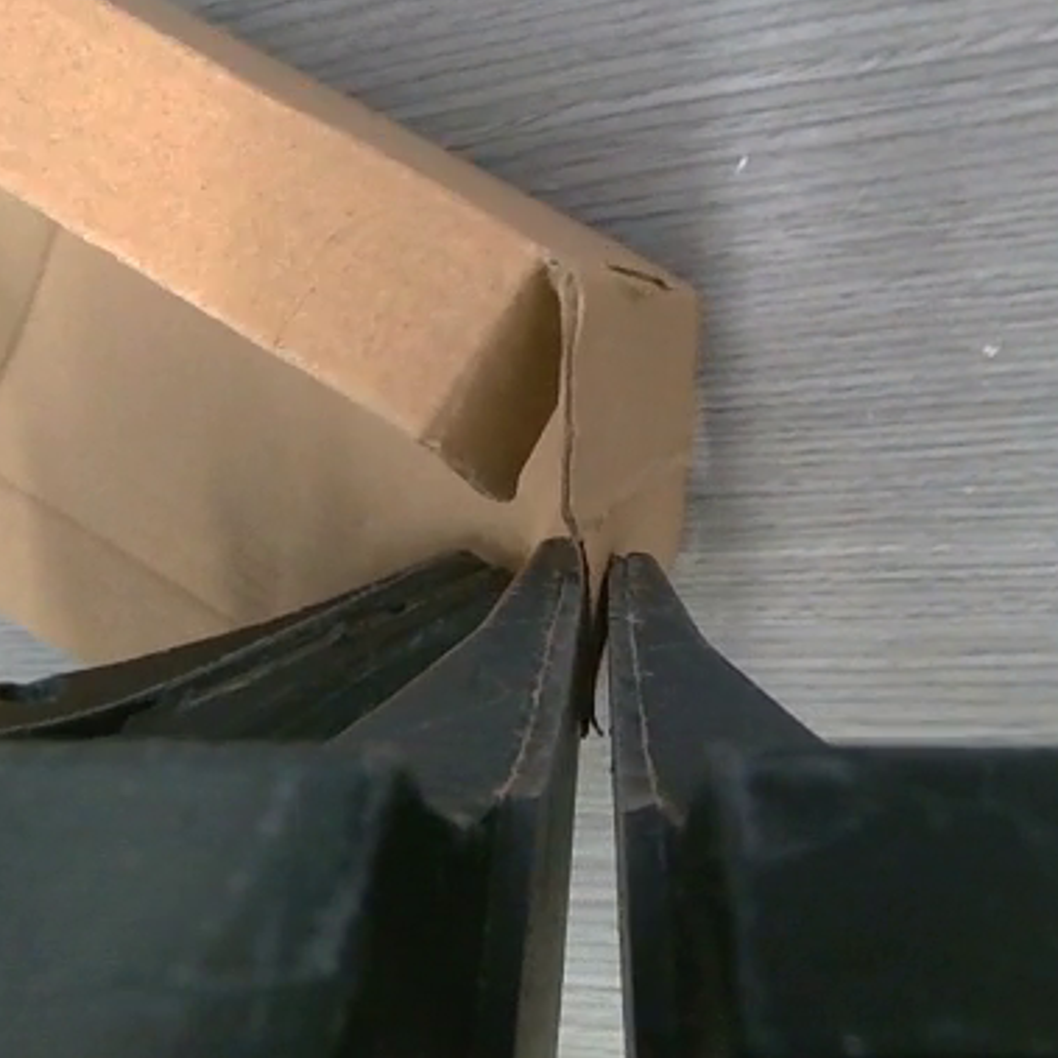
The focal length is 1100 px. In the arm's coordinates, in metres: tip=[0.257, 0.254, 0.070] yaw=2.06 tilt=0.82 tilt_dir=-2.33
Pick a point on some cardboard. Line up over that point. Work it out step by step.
Cardboard: pixel (339, 350)
Going straight down, the gripper lands at: (688, 517)
Gap right in the picture ≈ -0.023 m
Gap up in the picture ≈ 0.031 m
Picture right, in the arm's axes = (cos(yaw), sin(yaw)) = (cos(2.06), sin(2.06)) = (-0.470, 0.883)
Picture up, in the arm's axes = (-sin(yaw), cos(yaw)) = (-0.883, -0.470)
Move = gap right × picture right + gap up × picture up = -0.023 × (-0.470, 0.883) + 0.031 × (-0.883, -0.470) = (-0.017, -0.035) m
Goal = tip + move = (0.257, 0.254) + (-0.017, -0.035) = (0.240, 0.219) m
Distance to move = √((-0.017)² + (-0.035)²) = 0.039 m
Lined up already (within 0.02 m)? 0.039 ≥ 0.02, so no
